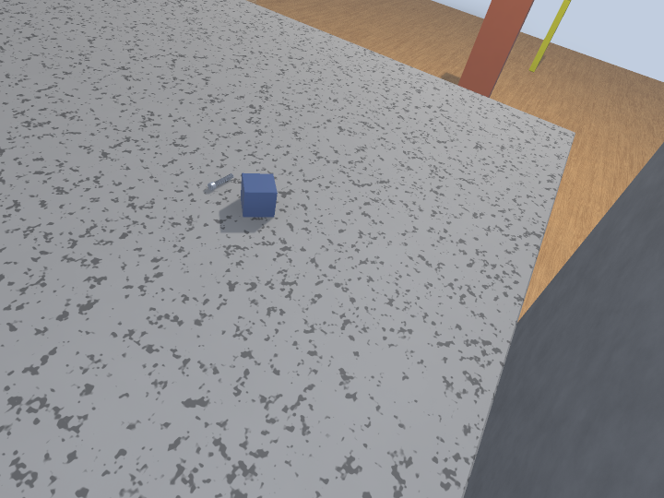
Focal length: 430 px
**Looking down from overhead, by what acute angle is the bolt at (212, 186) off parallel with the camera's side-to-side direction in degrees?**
55 degrees

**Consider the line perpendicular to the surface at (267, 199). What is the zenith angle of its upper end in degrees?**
90 degrees

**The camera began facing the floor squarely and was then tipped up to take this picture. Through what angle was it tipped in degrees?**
47 degrees

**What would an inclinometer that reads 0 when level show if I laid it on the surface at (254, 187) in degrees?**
1 degree

